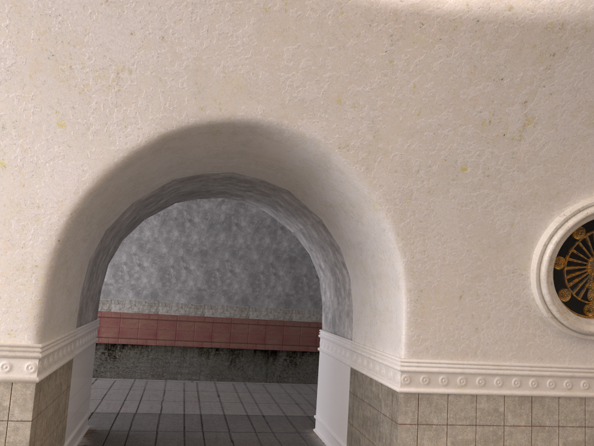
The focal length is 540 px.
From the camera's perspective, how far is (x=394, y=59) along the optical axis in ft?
11.6

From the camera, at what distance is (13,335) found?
3715 millimetres

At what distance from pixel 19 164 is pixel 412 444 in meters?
3.54

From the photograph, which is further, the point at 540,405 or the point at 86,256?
the point at 86,256

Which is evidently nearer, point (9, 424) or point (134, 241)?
point (9, 424)

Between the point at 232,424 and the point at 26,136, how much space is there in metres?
4.51

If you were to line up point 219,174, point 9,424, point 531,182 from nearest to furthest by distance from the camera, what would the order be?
point 9,424, point 531,182, point 219,174

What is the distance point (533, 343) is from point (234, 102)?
3133 mm

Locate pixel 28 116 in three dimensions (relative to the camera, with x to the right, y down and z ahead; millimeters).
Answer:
(-1741, -691, 3464)

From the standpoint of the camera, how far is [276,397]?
8.48 metres

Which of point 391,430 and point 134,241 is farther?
point 134,241

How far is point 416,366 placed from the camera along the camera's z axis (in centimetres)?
428

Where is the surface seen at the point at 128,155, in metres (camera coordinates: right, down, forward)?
(-1.16, -0.46, 3.67)

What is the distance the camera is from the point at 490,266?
4377 mm

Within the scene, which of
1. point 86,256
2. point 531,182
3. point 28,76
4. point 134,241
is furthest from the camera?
point 134,241

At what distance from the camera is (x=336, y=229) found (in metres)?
5.33

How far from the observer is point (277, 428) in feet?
21.7

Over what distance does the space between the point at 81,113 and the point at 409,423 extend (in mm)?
3315

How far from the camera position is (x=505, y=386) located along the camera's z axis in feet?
14.5

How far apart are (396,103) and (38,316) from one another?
2913 millimetres

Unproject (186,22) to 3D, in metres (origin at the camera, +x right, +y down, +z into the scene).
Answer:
(-0.67, -1.22, 3.25)

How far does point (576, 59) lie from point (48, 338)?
13.9ft

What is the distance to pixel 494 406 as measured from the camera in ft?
14.4
